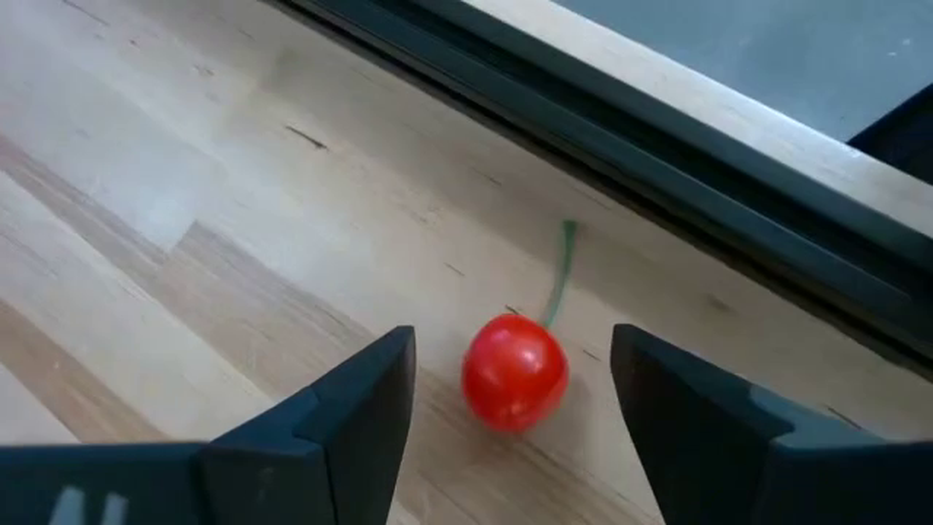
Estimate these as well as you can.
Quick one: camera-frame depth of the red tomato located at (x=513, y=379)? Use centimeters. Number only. 10
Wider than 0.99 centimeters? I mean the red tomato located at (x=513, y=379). yes
